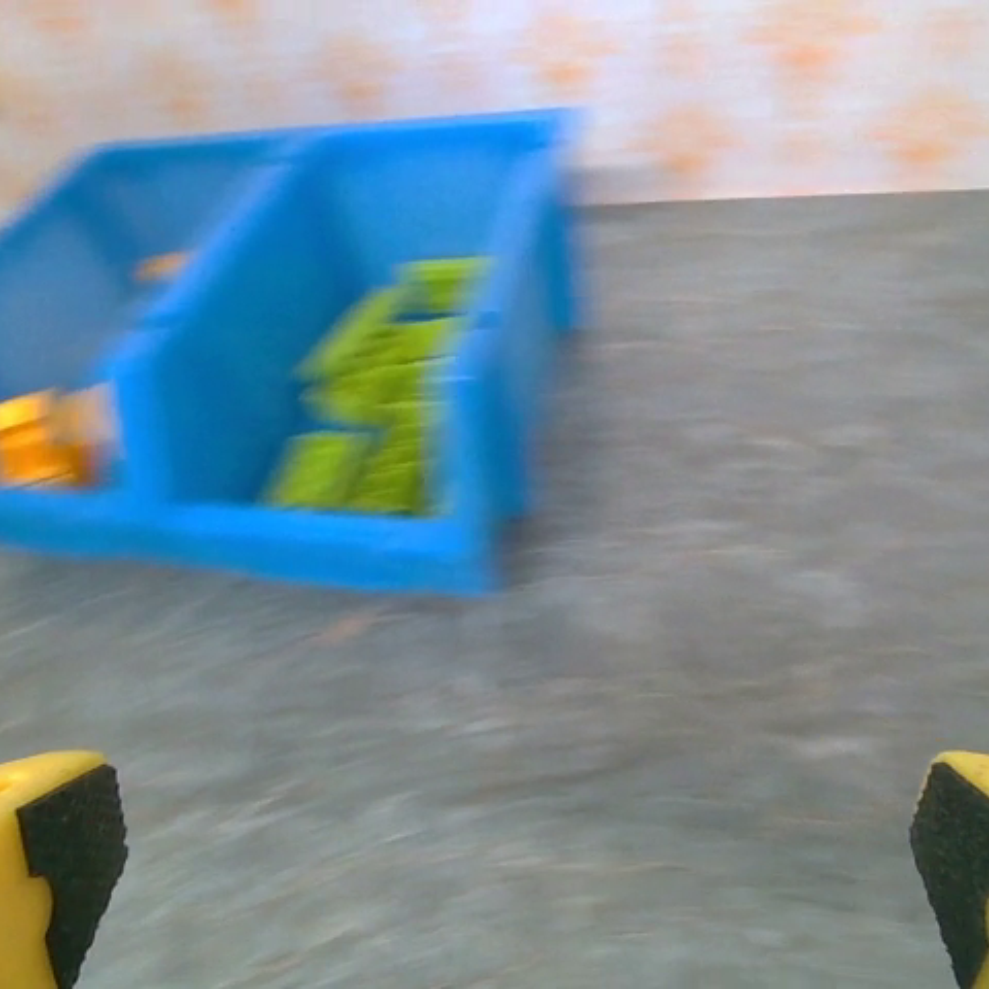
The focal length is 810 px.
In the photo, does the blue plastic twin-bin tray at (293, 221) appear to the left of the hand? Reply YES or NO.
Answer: YES
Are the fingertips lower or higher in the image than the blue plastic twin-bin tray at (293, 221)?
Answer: lower
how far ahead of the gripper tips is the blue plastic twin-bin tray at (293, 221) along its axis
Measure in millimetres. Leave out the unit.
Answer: 367
